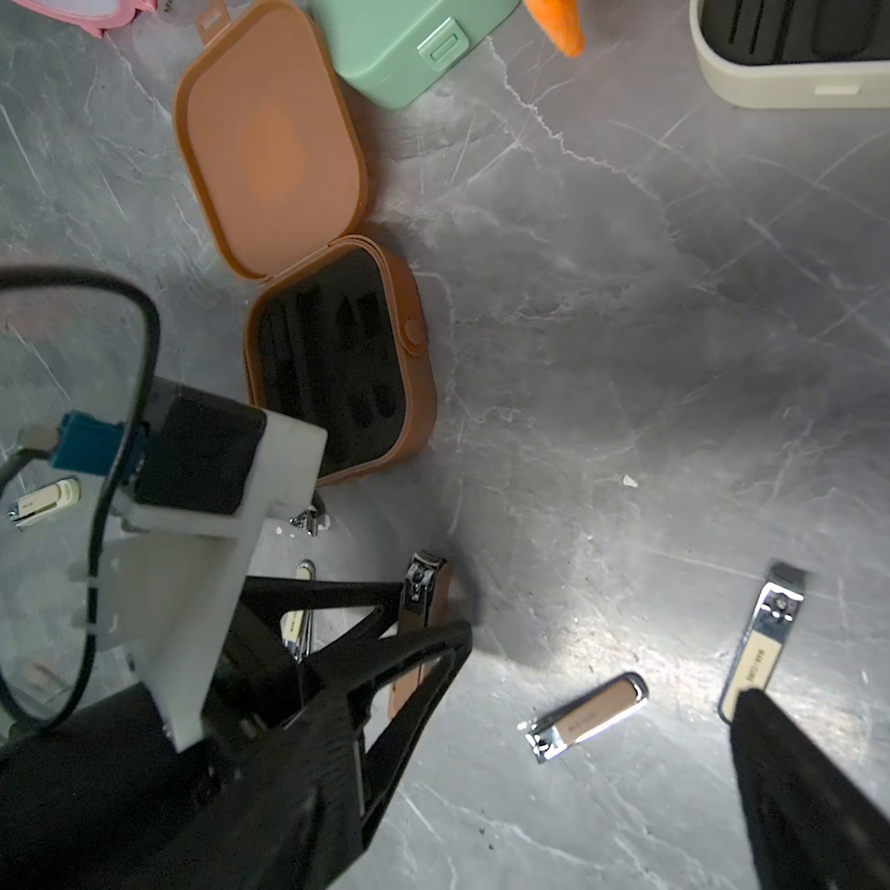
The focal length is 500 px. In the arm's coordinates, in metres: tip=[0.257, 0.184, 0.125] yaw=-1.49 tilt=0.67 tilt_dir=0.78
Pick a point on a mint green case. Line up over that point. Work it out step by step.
Mint green case: pixel (397, 41)
Spot straight below the gripper: (650, 584)
Error right in the picture ≈ -0.102 m
Error up in the picture ≈ 0.217 m
Picture right, in the arm's axes = (cos(yaw), sin(yaw)) = (cos(-1.49), sin(-1.49)) = (0.081, -0.997)
Picture up, in the arm's axes = (-sin(yaw), cos(yaw)) = (0.997, 0.081)
Move = error right × picture right + error up × picture up = -0.102 × (0.081, -0.997) + 0.217 × (0.997, 0.081) = (0.208, 0.119) m
New position = tip + move = (0.257, 0.184) + (0.208, 0.119) = (0.465, 0.303) m
Distance to move = √(0.208² + 0.119²) = 0.240 m
Lined up before the move (within 0.02 m)? 0.240 ≥ 0.02, so no
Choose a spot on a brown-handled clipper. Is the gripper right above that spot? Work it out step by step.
Brown-handled clipper: pixel (432, 572)
Spot straight below the gripper: (650, 584)
Error right in the picture ≈ -0.099 m
Error up in the picture ≈ -0.004 m
Picture right, in the arm's axes = (cos(yaw), sin(yaw)) = (cos(-1.49), sin(-1.49)) = (0.081, -0.997)
Picture up, in the arm's axes = (-sin(yaw), cos(yaw)) = (0.997, 0.081)
Move = error right × picture right + error up × picture up = -0.099 × (0.081, -0.997) + (-0.004) × (0.997, 0.081) = (-0.012, 0.098) m
New position = tip + move = (0.257, 0.184) + (-0.012, 0.098) = (0.245, 0.282) m
Distance to move = √((-0.012)² + 0.098²) = 0.099 m
Lined up (within 0.02 m)? 0.099 ≥ 0.02, so no
